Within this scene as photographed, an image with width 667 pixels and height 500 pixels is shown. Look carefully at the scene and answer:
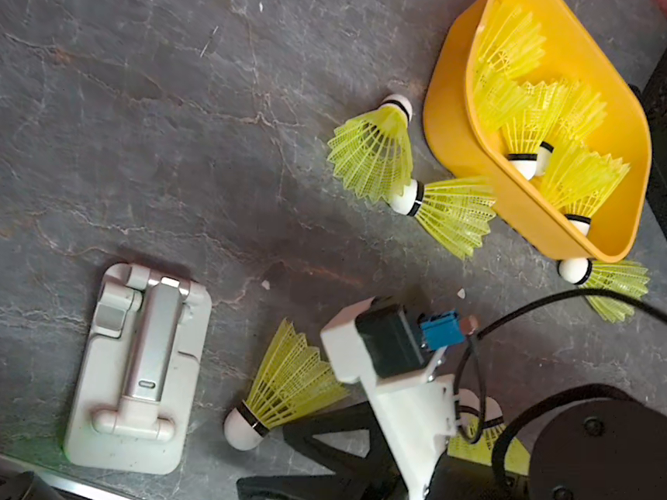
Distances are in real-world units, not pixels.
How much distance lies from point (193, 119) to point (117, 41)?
58 millimetres

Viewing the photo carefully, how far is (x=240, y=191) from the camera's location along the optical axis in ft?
1.193

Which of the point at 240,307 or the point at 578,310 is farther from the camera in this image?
the point at 578,310

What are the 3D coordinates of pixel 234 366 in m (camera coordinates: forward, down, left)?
(0.343, 0.074, 0.067)

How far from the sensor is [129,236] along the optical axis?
0.320 meters

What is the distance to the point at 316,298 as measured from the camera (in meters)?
0.385

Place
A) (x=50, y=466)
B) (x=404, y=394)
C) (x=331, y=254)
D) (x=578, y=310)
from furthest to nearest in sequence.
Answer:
1. (x=578, y=310)
2. (x=331, y=254)
3. (x=50, y=466)
4. (x=404, y=394)

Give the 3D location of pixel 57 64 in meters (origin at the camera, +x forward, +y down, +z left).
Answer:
(0.313, -0.097, 0.158)

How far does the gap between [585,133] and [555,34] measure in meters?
0.089

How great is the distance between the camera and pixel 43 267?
0.291 m

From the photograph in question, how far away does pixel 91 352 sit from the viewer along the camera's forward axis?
285 millimetres

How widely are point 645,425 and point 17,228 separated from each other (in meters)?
0.313

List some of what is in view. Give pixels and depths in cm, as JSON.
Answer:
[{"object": "box", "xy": [454, 101], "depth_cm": 41.9}, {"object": "stand", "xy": [139, 365], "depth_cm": 28.6}]

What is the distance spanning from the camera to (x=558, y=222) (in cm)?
45.6

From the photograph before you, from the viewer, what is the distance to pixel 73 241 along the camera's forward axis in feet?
0.991

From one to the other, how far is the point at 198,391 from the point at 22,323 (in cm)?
10.7

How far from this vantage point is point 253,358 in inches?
13.80

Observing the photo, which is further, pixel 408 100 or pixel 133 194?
pixel 408 100
